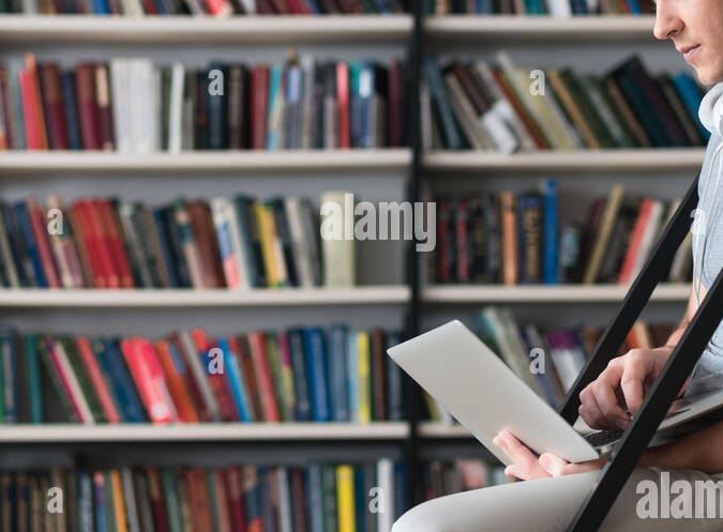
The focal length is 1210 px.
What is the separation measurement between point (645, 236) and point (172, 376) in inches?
49.7

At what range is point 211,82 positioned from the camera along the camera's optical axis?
10.3 feet

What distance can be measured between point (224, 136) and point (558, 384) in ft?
3.52

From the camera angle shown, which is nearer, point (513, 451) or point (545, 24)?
point (513, 451)

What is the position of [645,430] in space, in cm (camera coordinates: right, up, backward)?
(29, -17, -122)

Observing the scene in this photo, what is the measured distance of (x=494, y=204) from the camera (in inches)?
123

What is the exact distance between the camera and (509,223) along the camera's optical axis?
10.2ft

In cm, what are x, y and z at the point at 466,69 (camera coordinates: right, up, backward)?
(27, 51, -314)

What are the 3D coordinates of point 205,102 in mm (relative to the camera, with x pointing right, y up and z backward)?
(-403, 423, -3137)

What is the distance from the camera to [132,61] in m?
3.15

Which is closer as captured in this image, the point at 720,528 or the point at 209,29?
the point at 720,528

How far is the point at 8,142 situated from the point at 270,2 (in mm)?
767

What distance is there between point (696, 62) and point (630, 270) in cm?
171

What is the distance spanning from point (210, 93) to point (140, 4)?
30 centimetres

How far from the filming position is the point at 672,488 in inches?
49.4

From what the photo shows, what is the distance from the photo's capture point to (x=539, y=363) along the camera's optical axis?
312cm

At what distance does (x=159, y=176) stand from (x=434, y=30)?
85 cm

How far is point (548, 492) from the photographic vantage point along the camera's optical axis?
1277mm

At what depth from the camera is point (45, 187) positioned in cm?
333

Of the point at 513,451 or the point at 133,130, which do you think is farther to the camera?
the point at 133,130

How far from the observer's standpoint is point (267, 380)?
3080 mm
